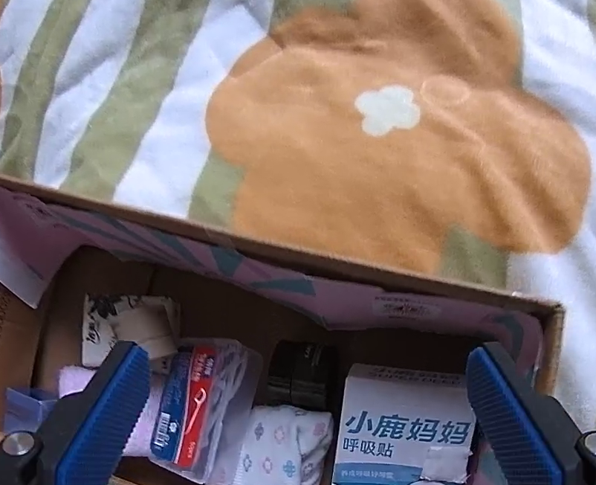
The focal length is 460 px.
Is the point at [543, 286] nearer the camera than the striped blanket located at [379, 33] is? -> Yes.
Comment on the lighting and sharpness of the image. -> Soft daylight, slightly blurry, darker inside the box
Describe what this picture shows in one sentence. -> A gripper with two blue-padded fingers is held over an open cardboard box of small packaged items, which sits on a fabric with green and white stripes and a big orange flower.
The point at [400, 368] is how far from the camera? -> It's roughly 21.3 cm from the lens.
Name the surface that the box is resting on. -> A floral, striped fabric
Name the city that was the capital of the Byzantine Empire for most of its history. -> Constantinople was the capital of the Byzantine Empire for most of its history.
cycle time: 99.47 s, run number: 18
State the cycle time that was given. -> The cycle time is 99.47 s.
